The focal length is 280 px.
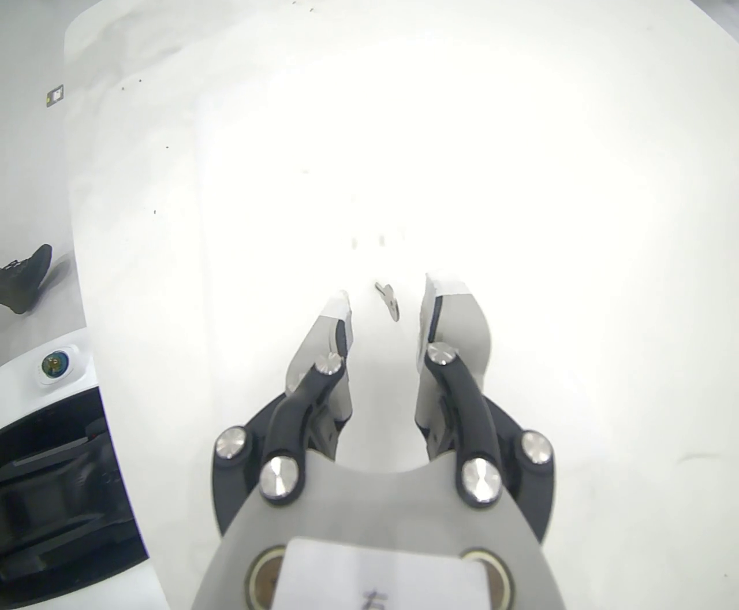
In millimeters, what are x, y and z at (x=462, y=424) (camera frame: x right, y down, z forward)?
(22, 35, 69)

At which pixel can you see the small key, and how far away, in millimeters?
(388,297), 156 millimeters

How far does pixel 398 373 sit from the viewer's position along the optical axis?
14.6 centimetres

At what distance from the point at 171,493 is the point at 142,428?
0.134 feet

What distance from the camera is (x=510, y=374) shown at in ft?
0.461

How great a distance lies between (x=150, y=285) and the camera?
176 mm

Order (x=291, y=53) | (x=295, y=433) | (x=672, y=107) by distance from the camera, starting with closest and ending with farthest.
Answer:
(x=295, y=433) → (x=672, y=107) → (x=291, y=53)

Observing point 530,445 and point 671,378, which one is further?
point 671,378

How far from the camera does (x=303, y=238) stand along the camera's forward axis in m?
0.171

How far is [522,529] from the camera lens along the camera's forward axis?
0.164ft

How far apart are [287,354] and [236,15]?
0.319 m

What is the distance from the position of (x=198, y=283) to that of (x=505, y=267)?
7.34 inches

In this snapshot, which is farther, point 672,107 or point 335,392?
point 672,107

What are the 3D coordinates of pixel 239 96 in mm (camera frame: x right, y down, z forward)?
(-107, -150, 211)

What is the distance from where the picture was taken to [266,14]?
0.238m

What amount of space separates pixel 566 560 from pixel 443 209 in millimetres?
189

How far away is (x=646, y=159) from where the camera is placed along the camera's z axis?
16.4cm

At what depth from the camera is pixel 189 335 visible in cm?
16.4
